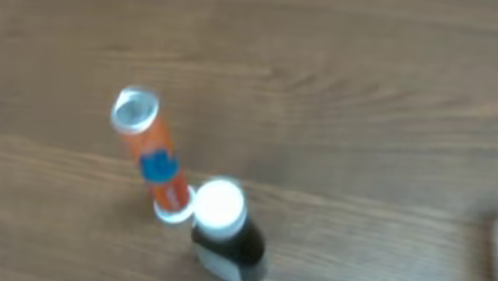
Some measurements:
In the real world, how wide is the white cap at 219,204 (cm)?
3.0 centimetres

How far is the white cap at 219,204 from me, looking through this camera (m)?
0.295 metres

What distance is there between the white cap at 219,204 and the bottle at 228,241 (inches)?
1.2 inches

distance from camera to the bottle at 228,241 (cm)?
31.2 centimetres

